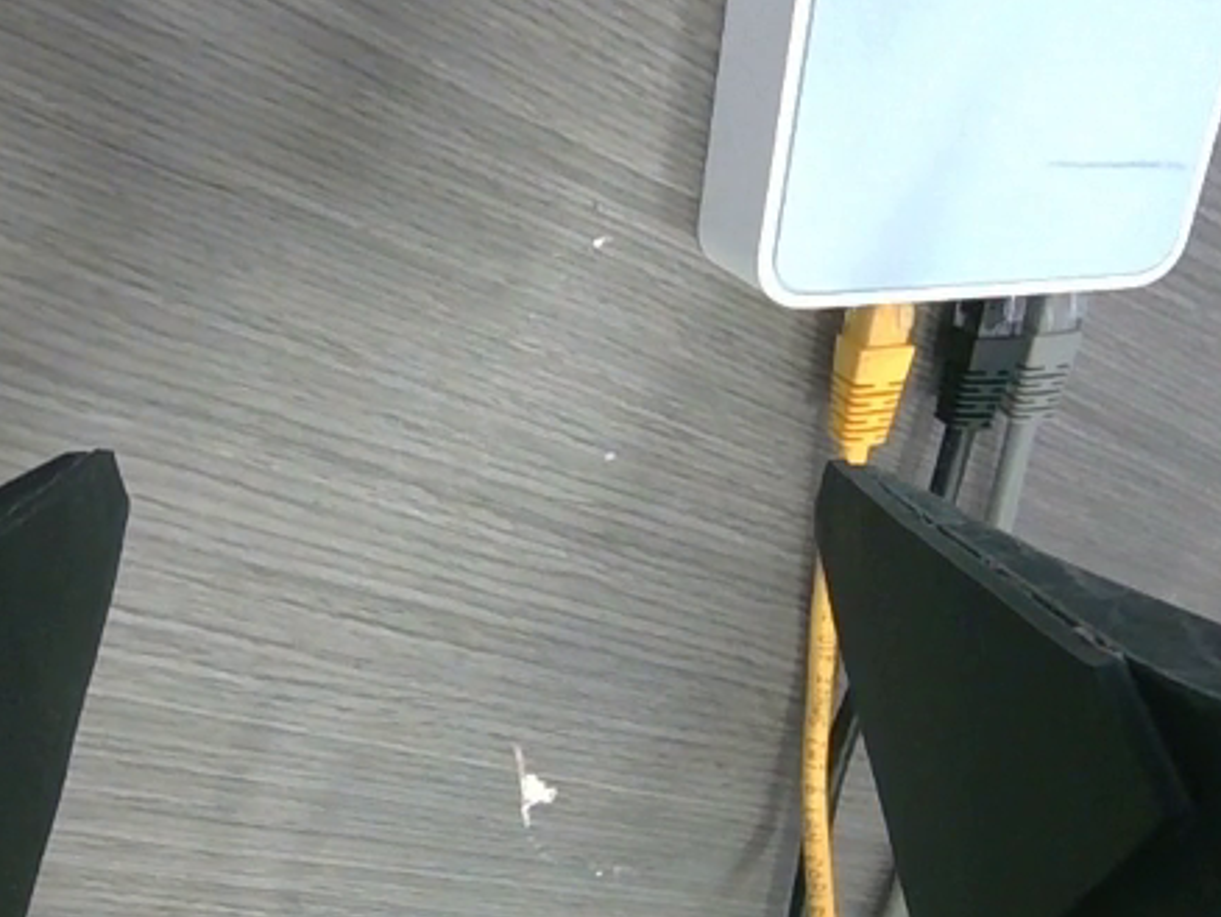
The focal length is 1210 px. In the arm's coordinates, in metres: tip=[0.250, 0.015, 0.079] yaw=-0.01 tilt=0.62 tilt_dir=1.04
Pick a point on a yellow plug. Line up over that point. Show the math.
Yellow plug: at (876, 333)
Spot straight below the gripper: (333, 308)
Offset right in the image ≈ 0.104 m
Offset up in the image ≈ -0.012 m
Image right, in the arm's axes = (cos(yaw), sin(yaw)) = (cos(-0.01), sin(-0.01)) = (1.000, -0.010)
Image up, in the arm's axes = (-sin(yaw), cos(yaw)) = (0.010, 1.000)
Move = offset right × image right + offset up × image up = 0.104 × (1.000, -0.010) + (-0.012) × (0.010, 1.000) = (0.104, -0.013) m
New position = tip + move = (0.250, 0.015) + (0.104, -0.013) = (0.354, 0.002) m
Distance to move = √(0.104² + (-0.013)²) = 0.105 m
Lined up before the move (within 0.02 m)? 0.105 ≥ 0.02, so no
